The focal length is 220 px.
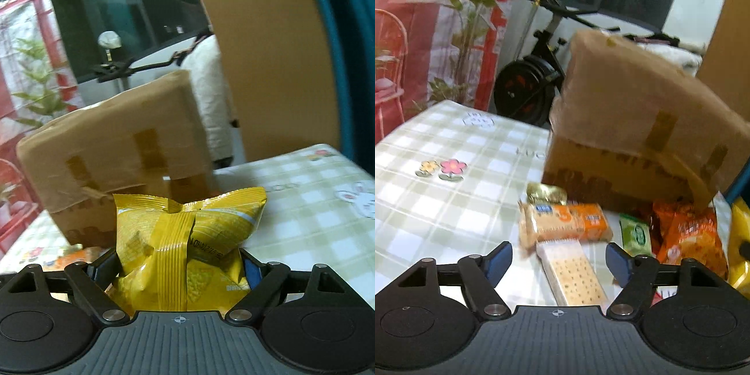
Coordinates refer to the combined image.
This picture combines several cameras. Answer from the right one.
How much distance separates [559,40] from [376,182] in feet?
3.644

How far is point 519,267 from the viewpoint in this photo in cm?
21.6

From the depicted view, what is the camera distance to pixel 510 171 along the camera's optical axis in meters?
0.335

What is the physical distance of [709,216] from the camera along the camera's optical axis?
0.269 m

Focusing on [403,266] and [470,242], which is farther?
[470,242]

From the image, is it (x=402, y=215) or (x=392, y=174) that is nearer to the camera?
(x=402, y=215)

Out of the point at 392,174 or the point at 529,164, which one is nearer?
the point at 392,174

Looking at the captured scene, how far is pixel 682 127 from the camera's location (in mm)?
239

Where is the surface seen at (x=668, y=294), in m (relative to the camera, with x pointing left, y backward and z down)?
(-0.142, -0.237, 0.140)

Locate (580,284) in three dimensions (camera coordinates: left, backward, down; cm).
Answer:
(-1.8, -20.0, 9.6)

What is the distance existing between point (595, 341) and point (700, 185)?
0.251m

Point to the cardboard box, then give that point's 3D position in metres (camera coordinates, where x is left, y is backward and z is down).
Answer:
(635,121), at (-0.087, -0.242, -0.079)

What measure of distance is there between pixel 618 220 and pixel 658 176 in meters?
0.090

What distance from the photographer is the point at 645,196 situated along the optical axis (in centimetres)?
31.2

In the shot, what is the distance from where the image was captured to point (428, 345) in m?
0.037

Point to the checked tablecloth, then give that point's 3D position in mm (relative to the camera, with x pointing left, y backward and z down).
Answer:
[419,202], at (182, -233, 17)

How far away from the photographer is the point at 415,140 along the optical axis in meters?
0.323

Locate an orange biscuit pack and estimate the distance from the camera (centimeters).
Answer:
(566, 222), 24.4 centimeters

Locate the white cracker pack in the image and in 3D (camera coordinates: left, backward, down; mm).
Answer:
(575,274), at (-13, -209, 88)

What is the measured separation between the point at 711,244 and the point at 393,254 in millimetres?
395

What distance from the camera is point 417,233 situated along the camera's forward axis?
0.201 metres
